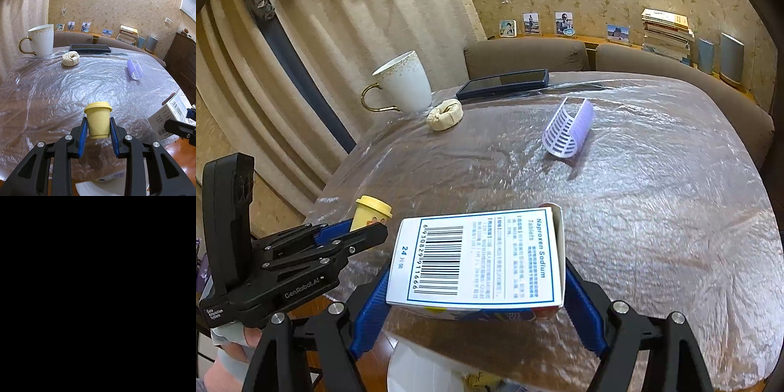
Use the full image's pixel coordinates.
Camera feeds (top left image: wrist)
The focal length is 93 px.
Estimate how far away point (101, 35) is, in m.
1.11
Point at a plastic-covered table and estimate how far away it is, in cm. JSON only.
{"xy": [46, 93], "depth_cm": 17.6}
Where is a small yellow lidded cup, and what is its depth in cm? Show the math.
Pixel: (98, 125)
Edges: (97, 101), (99, 138)
Apparent size = √((99 − 97)² + (138 − 101)²) = 37 px
Actual size ≈ 4.1 cm
Depth = focal length × actual size / apparent size = 93 × 4.1 / 37 = 10.3 cm
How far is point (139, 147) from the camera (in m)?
0.07
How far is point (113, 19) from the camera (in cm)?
92.0
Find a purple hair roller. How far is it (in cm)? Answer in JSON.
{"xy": [134, 71], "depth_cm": 24.0}
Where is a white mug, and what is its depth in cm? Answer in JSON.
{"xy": [42, 40], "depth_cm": 20.3}
